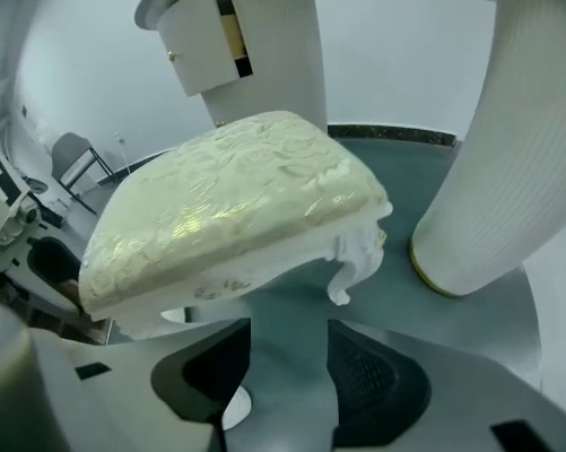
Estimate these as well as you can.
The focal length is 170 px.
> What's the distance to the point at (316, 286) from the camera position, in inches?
approx. 18.1 in
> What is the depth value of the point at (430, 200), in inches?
approx. 21.9 in
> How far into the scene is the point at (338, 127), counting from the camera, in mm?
approx. 881 mm
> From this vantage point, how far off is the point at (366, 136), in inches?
approx. 34.7 in
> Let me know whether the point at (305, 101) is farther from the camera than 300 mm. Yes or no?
yes
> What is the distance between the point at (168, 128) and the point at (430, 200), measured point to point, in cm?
approx. 172.2 cm
